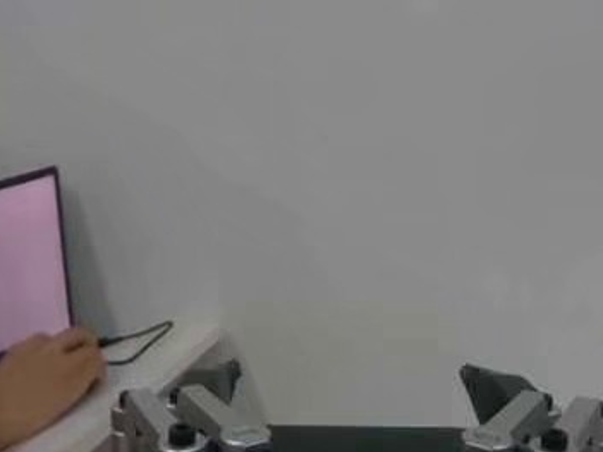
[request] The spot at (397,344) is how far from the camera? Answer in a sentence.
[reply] I'd estimate 69.4 cm.
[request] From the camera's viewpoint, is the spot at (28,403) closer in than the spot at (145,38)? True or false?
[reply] true
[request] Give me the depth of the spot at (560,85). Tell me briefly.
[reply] Approximately 61.5 cm.
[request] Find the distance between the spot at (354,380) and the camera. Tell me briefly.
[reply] Depth: 71.3 cm.
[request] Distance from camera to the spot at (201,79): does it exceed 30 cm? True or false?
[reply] true
